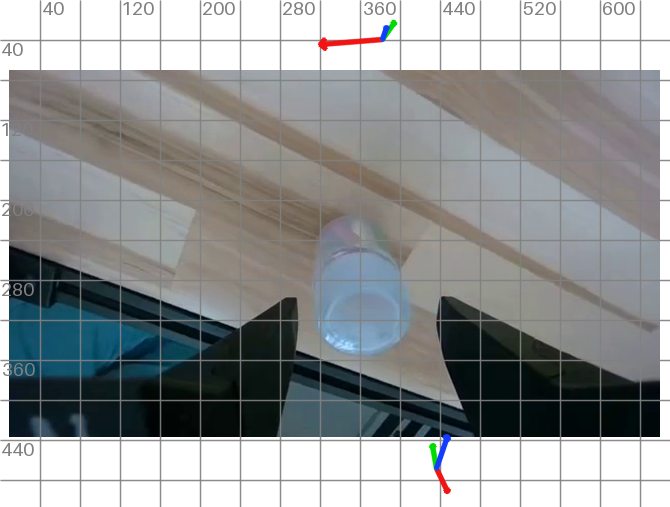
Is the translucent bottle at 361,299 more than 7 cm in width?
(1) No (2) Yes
(1) No
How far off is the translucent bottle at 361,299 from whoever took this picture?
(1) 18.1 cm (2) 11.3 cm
(2) 11.3 cm
